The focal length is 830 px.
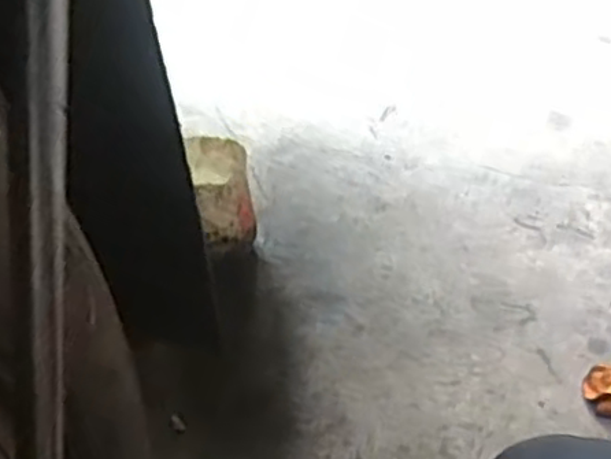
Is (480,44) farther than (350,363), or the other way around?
(480,44)

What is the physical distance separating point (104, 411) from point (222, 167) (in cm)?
75.1

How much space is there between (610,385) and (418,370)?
248mm

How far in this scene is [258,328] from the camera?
1.148 meters

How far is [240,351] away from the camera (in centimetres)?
110.9

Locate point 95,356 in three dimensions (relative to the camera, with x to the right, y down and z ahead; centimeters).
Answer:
(-13.2, 8.3, 56.2)

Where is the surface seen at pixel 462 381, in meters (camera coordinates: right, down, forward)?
(0.201, 0.196, 1.050)

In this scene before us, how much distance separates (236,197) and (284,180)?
0.230 m

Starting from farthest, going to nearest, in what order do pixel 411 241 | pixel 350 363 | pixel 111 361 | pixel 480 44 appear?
1. pixel 480 44
2. pixel 411 241
3. pixel 350 363
4. pixel 111 361

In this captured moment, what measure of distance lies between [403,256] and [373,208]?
12.3 centimetres

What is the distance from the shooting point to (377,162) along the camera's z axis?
4.706 ft

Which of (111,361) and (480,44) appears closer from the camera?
(111,361)

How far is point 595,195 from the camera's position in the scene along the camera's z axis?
1335 mm

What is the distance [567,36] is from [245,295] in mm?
964

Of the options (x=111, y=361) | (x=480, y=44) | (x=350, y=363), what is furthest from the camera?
(x=480, y=44)

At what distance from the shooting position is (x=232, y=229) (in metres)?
1.211

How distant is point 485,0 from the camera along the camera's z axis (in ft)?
5.485

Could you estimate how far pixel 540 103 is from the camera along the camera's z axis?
175.0 cm

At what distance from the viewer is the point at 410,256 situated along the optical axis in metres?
1.244

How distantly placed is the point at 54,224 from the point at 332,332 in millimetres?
844

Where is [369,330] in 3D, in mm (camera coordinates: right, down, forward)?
(87, 138, 1133)

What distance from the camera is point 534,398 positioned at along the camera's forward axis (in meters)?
1.021
